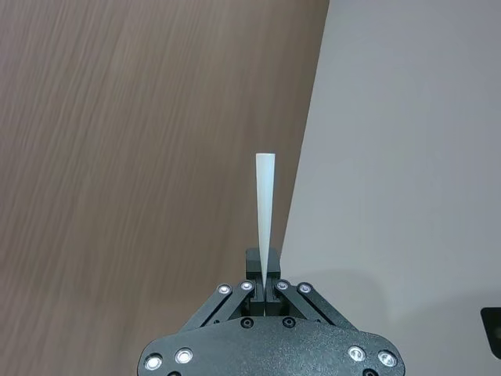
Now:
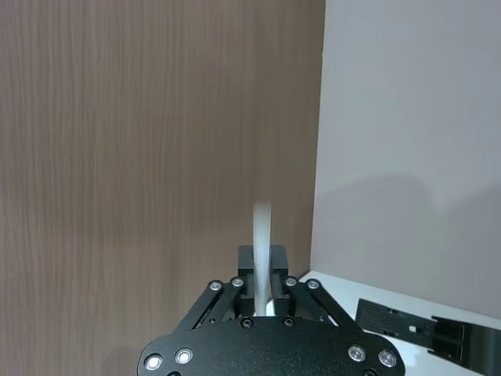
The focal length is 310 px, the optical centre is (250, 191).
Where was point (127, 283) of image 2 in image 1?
[70, 350]
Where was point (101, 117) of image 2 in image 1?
[92, 173]
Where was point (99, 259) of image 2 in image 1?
[47, 318]
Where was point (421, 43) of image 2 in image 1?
[385, 157]
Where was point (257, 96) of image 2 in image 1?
[238, 176]
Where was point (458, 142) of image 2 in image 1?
[411, 248]
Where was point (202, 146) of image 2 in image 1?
[180, 215]
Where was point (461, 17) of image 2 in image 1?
[417, 143]
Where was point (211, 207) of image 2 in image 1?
[176, 276]
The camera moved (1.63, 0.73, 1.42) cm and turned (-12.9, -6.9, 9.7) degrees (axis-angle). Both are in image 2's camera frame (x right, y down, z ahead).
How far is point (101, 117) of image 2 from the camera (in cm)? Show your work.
Same point in image 1: (92, 173)
Lens distortion: small
Corrected for the turn = (92, 173) rotated by (12.9, 6.9, -9.7) degrees = (126, 128)
Parallax in x = 126 - 101 = 25 px
Pixels from centre = 126 - 250 = -124 px
Depth = (focal length * move right - pixels from centre * move ahead) / parallax = (310 * 1.63 - (-124) * 1.42) / 25 = (505.3 - (-176.08)) / 25 = 681.38 / 25 = 27.3 cm
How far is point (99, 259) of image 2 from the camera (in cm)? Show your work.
Same point in image 1: (47, 318)
Lens distortion: small
Corrected for the turn = (47, 318) rotated by (12.9, 6.9, -9.7) degrees = (123, 262)
Parallax in x = 123 - 99 = 24 px
Pixels from centre = 123 - 250 = -127 px
Depth = (focal length * move right - pixels from centre * move ahead) / parallax = (310 * 1.63 - (-127) * 1.42) / 24 = (505.3 - (-180.34)) / 24 = 685.64 / 24 = 28.6 cm
